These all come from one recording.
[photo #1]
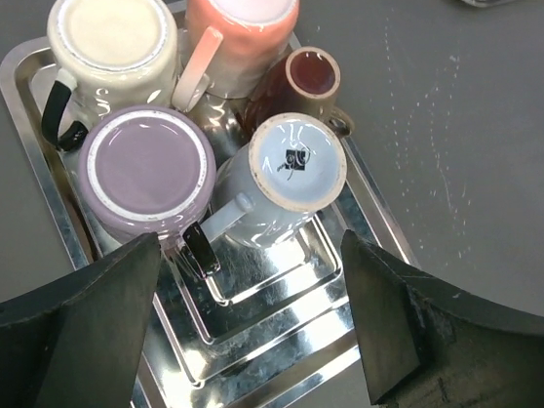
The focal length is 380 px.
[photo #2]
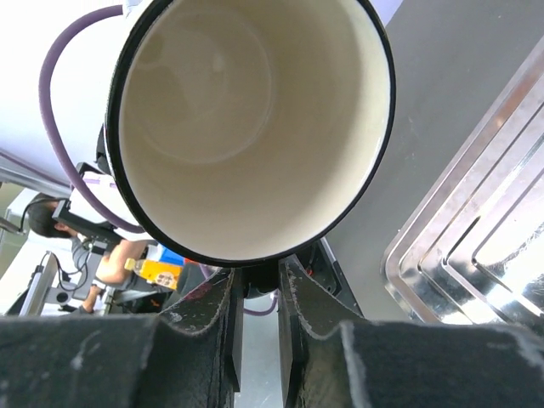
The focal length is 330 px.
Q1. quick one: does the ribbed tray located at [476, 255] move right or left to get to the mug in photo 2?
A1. left

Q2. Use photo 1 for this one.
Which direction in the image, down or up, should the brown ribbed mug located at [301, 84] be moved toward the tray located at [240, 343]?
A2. down

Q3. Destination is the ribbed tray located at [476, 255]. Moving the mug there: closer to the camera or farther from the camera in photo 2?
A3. farther

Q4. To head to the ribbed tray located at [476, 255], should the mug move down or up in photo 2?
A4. down

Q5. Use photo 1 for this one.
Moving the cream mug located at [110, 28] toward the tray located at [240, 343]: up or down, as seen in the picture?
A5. down

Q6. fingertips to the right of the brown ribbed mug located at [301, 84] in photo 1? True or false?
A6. false

